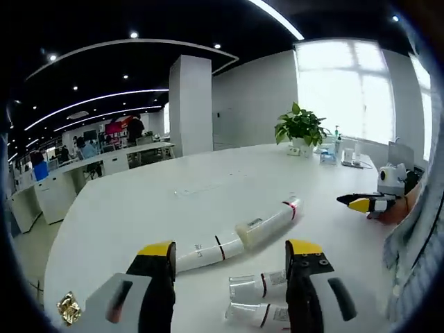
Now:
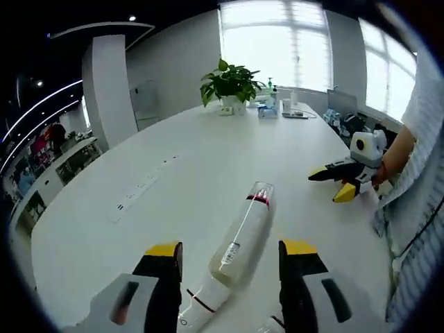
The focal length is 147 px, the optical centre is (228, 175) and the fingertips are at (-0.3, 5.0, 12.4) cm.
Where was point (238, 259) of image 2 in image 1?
[255, 234]
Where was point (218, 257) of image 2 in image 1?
[245, 222]
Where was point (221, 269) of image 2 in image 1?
[244, 228]
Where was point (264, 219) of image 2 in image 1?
[285, 221]
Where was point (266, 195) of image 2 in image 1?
[296, 204]
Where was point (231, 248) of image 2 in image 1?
[256, 220]
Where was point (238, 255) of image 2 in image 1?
[257, 231]
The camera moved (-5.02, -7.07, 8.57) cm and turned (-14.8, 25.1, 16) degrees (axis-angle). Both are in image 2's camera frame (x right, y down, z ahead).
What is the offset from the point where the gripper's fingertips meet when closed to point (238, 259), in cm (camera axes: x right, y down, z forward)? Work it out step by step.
In image 1: (255, 234)
Lens distortion: too large to triangulate
Depth: about 14.8 cm
Right of the camera: about 1.2 cm
Down from the camera: about 9.6 cm
Offset = (right, down, depth) - fingertips = (1.2, 9.6, 14.8) - (-0.3, 5.0, 12.4) = (1.5, 4.6, 2.4) cm
Would the fingertips close on that exact spot? no
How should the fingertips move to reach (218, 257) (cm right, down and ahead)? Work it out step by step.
In image 1: (245, 222)
Lens distortion: too large to triangulate
Depth: about 15.1 cm
Right of the camera: about -1.1 cm
Down from the camera: about 9.5 cm
Offset = (right, down, depth) - fingertips = (-1.1, 9.5, 15.1) - (-0.3, 5.0, 12.4) = (-0.8, 4.5, 2.7) cm
Would the fingertips close on that exact spot? no
